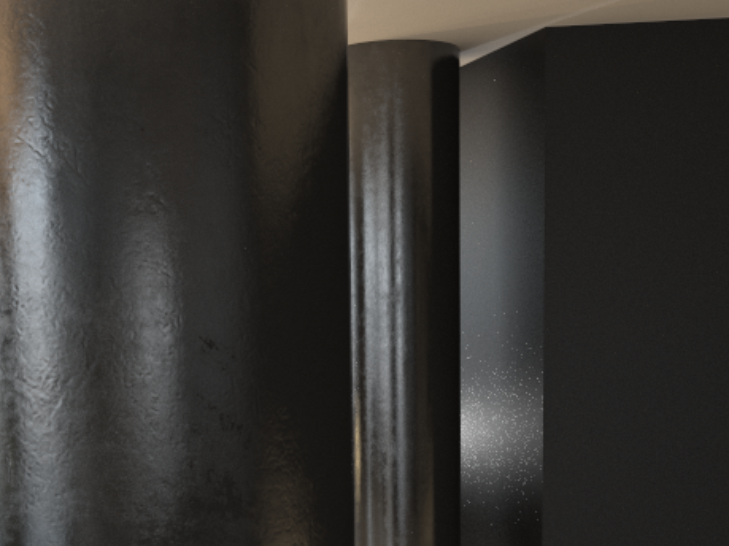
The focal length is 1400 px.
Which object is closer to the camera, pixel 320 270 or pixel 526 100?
pixel 320 270

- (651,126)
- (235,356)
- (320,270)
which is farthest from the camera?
(651,126)

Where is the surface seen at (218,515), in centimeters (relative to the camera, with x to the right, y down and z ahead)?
(-22, 37, 213)

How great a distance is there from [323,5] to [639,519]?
12.6 feet

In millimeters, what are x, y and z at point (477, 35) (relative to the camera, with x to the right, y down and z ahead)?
(447, -938, 5980)

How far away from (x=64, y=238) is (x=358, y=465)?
4.09 metres

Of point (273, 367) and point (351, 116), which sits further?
point (351, 116)

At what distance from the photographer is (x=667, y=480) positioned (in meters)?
5.74

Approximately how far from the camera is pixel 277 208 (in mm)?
2244

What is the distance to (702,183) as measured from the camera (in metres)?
5.77

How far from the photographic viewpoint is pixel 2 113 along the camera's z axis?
79.5 inches

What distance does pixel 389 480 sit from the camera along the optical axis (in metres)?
5.94

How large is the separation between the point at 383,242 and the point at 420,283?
23cm

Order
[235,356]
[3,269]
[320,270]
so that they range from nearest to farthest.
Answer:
[3,269] → [235,356] → [320,270]

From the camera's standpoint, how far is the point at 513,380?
6.06m

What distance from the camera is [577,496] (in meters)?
5.76

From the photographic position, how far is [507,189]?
6153 millimetres

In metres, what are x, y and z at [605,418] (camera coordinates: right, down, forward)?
(0.98, 0.59, 5.77)

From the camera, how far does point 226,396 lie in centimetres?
215

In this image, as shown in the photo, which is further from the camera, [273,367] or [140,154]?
[273,367]

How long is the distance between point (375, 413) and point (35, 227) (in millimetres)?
4033

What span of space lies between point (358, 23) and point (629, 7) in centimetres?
101

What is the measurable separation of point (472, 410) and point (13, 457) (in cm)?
461
